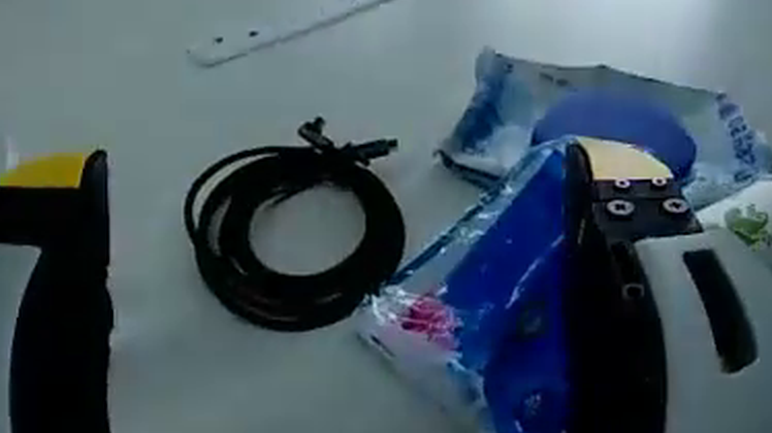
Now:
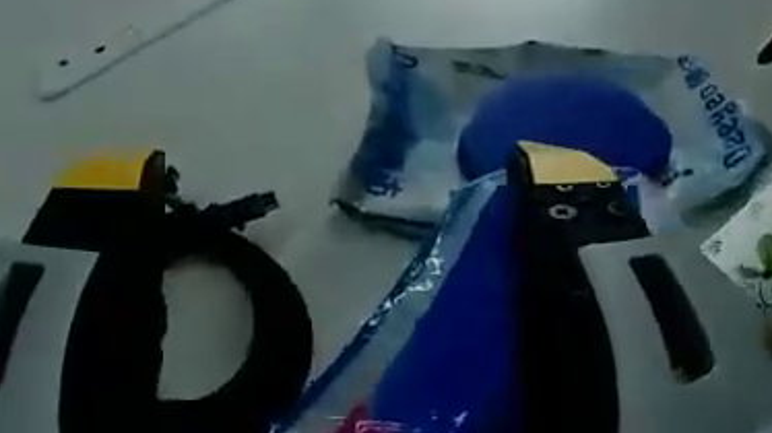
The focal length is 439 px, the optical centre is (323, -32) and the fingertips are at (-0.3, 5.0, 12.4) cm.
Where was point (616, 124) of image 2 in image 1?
[655, 136]
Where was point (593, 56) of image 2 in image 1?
[649, 84]
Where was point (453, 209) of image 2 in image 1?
[518, 167]
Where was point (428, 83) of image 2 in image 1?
[518, 84]
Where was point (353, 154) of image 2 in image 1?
[457, 122]
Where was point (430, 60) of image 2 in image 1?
[523, 69]
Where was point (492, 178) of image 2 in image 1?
[549, 145]
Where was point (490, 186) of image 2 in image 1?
[547, 152]
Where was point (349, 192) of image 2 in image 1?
[450, 147]
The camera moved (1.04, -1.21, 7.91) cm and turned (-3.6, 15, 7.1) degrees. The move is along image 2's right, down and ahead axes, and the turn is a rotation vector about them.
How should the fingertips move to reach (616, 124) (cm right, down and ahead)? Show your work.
Match in image 1: (655, 136)
Lens distortion: too large to triangulate
Depth ≈ 17.1 cm
Right of the camera ≈ 14.4 cm
Down from the camera ≈ 7.7 cm
From the fingertips = (right, down, depth) - fingertips = (14.4, 7.7, 17.1) - (-0.3, 5.0, 12.4) = (14.7, 2.7, 4.7) cm
Between the fingers? no
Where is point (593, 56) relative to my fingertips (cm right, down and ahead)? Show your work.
Match in image 1: (649, 84)
Lens distortion: too large to triangulate
Depth ≈ 21.8 cm
Right of the camera ≈ 15.8 cm
Down from the camera ≈ 5.2 cm
From the fingertips = (right, down, depth) - fingertips = (15.8, 5.2, 21.8) - (-0.3, 5.0, 12.4) = (16.1, 0.2, 9.4) cm
Between the fingers? no
